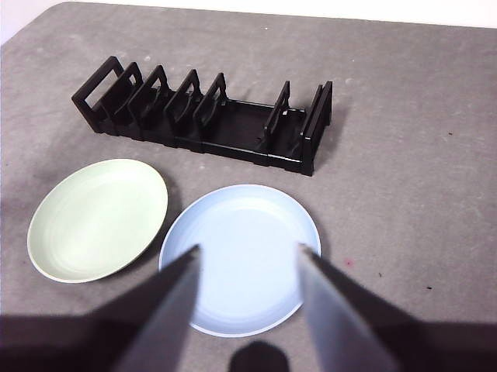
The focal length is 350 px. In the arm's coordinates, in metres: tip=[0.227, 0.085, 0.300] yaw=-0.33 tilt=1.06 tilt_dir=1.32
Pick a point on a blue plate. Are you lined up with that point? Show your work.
Blue plate: at (241, 257)
Going straight down, the gripper lands: below the picture
Error right in the picture ≈ -0.051 m
Error up in the picture ≈ 0.146 m
Picture right, in the arm's axes = (cos(yaw), sin(yaw)) = (cos(-0.33), sin(-0.33)) = (0.946, -0.324)
Picture up, in the arm's axes = (-sin(yaw), cos(yaw)) = (0.324, 0.946)
Move = error right * picture right + error up * picture up = -0.051 * (0.946, -0.324) + 0.146 * (0.324, 0.946) = (-0.001, 0.155) m
Goal = tip + move = (0.227, 0.085) + (-0.001, 0.155) = (0.226, 0.240) m
Distance to move = sqrt((-0.001)^2 + 0.155^2) = 0.155 m
Lined up (within 0.02 m)? 0.155 >= 0.02, so no
